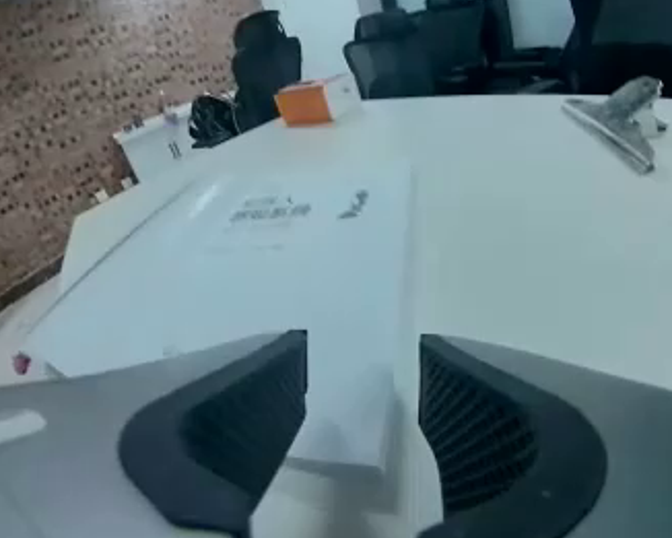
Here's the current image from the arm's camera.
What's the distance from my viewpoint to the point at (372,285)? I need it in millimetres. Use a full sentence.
From the viewpoint of this photo, the point at (372,285) is 177 millimetres away.
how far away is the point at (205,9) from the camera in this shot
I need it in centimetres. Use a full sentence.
Along the camera's viewing axis, the point at (205,9) is 213.2 centimetres out.
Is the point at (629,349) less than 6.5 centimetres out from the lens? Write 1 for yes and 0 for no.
0
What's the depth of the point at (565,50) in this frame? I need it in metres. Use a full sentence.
The estimated depth of the point at (565,50) from the camera is 1.165 metres.
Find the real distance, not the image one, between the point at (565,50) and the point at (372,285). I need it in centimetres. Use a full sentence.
The actual distance between the point at (565,50) and the point at (372,285) is close to 198.7 centimetres.
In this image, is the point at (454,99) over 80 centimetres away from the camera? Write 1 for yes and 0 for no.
0
